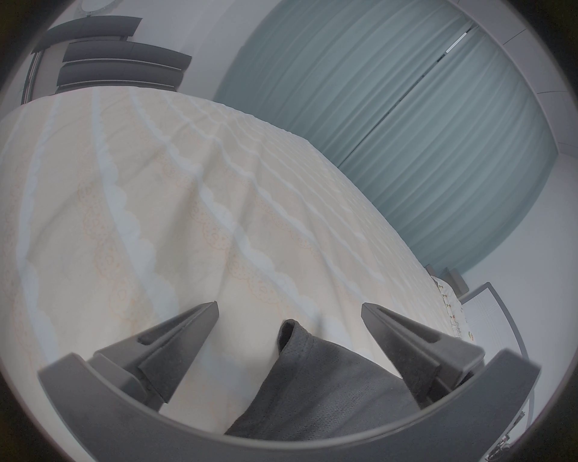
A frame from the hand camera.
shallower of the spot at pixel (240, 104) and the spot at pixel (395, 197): The spot at pixel (395, 197)
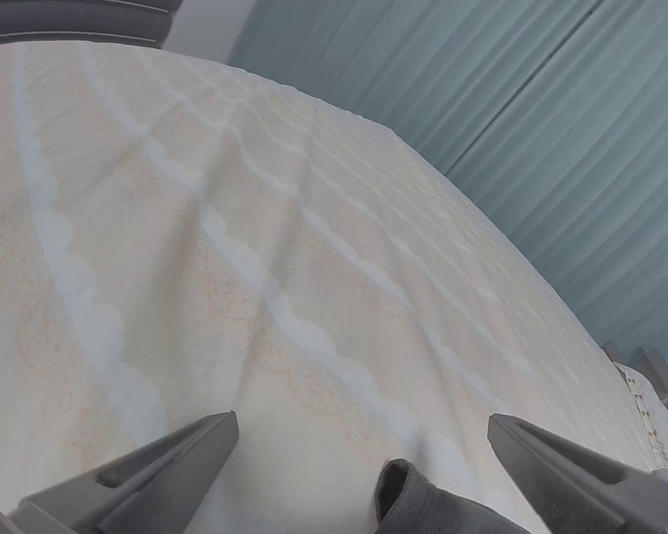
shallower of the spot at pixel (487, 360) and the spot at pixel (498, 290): The spot at pixel (487, 360)
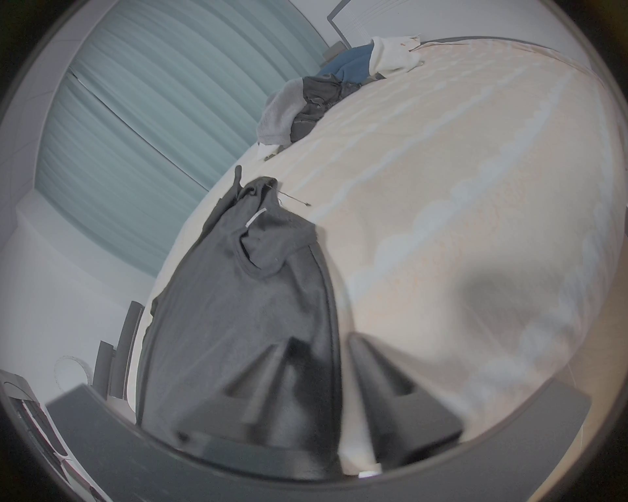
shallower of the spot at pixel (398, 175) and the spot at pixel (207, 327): The spot at pixel (398, 175)
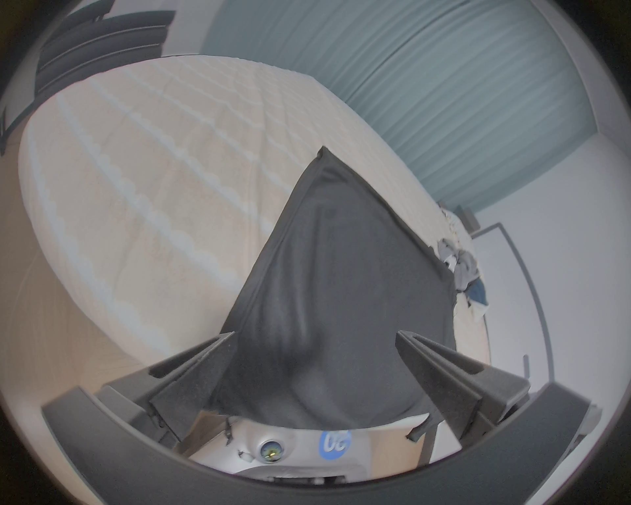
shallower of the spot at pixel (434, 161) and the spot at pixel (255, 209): The spot at pixel (255, 209)
